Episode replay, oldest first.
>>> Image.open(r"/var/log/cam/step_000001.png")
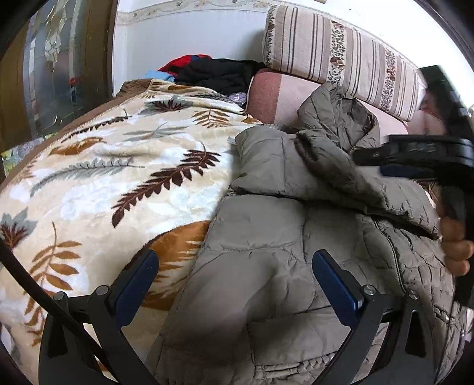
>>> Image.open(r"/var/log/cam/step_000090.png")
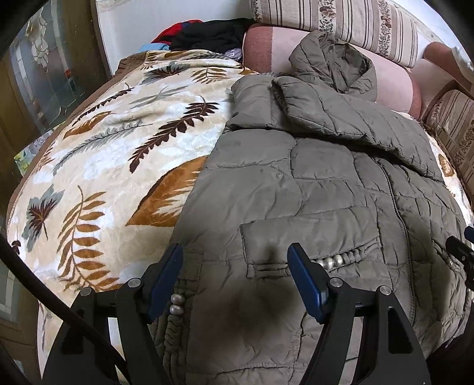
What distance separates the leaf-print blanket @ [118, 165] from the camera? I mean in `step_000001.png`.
26.7 cm from the camera.
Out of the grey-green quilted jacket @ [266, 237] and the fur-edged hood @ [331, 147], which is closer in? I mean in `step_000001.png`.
That would be the grey-green quilted jacket.
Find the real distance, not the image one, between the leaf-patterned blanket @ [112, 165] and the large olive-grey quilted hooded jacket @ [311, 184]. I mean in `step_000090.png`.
About 28.3 cm apart.
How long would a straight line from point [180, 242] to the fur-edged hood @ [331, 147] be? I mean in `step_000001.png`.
It's about 23.3 cm.
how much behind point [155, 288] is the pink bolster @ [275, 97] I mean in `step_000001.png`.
Something like 40.1 cm.
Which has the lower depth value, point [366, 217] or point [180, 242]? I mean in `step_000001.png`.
Point [180, 242] is in front.
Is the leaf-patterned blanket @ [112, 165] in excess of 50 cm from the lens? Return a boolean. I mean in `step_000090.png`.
False
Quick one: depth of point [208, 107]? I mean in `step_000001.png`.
It's 51.9 cm away.
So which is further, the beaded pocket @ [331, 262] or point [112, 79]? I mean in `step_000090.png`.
Point [112, 79] is farther.
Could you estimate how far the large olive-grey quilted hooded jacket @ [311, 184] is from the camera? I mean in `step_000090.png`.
Its depth is about 18.6 cm.
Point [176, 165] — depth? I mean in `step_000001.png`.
It's about 28.4 cm away.
